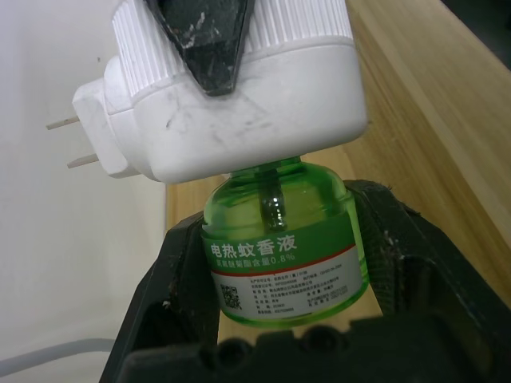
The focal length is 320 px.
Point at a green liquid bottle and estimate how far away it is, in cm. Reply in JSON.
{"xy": [283, 241], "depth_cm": 7.1}
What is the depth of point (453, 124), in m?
0.217
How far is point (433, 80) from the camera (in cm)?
24.0
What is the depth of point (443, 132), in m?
0.219
